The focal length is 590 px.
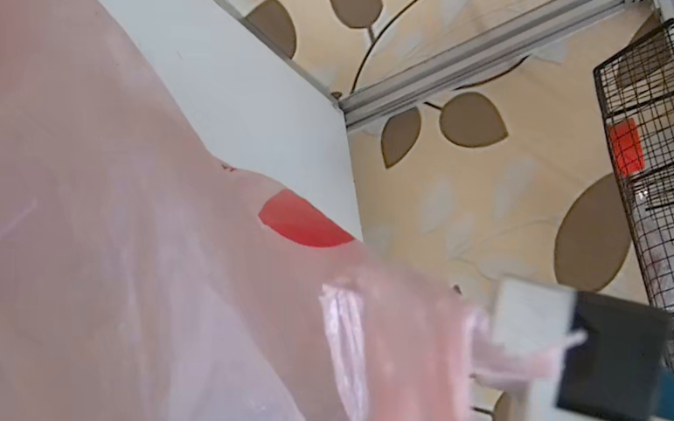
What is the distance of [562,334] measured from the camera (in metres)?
0.153

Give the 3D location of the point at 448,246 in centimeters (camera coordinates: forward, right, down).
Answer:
(78.9, 14.8, 5.0)

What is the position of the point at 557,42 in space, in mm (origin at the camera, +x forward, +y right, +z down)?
(785, 278, -192)

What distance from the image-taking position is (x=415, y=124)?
85.7cm

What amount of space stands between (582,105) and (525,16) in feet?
0.418

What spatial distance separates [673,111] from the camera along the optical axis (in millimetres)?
656

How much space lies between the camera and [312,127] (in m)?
0.732

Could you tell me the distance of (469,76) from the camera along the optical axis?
2.705 feet

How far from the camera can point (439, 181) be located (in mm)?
819

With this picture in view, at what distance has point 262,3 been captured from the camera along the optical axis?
0.680m

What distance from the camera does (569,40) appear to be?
0.778 m

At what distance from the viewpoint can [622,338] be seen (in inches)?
5.95

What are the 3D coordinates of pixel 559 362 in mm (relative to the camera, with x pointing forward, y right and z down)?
(151, 58, 38)

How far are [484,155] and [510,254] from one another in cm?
13.1
